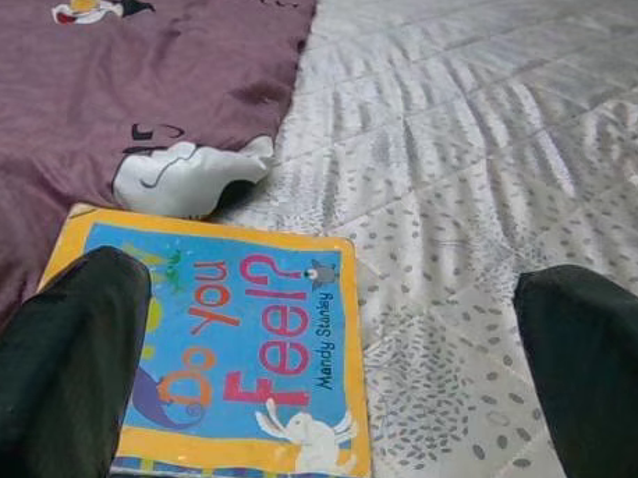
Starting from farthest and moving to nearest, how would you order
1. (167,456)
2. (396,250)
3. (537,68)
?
(537,68) > (396,250) > (167,456)

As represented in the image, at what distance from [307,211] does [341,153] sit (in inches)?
3.69

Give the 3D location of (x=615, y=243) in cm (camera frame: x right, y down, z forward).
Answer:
(22.2, 0.3, 43.6)

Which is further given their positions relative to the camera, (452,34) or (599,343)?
(452,34)

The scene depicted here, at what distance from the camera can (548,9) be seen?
2.942 feet

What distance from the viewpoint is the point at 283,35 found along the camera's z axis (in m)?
0.65

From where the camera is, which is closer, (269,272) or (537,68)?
(269,272)

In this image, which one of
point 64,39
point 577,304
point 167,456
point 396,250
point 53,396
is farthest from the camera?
point 64,39

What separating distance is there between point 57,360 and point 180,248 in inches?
11.54

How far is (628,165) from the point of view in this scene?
1.741 ft

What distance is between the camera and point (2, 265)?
0.30m

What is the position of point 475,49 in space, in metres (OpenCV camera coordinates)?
(0.198, -0.240, 0.733)

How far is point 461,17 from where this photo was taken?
828mm

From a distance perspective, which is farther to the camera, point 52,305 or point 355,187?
point 355,187

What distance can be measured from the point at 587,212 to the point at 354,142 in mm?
202

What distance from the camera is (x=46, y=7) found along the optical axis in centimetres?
66.9

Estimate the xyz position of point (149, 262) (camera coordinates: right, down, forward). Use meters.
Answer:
(-0.102, 0.014, 0.336)

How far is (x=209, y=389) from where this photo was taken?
28.2 centimetres

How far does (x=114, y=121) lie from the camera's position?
1.501 feet

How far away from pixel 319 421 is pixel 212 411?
0.175 feet

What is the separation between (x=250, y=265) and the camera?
13.78 inches

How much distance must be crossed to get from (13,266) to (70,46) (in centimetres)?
35.9

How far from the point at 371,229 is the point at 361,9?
50.9cm
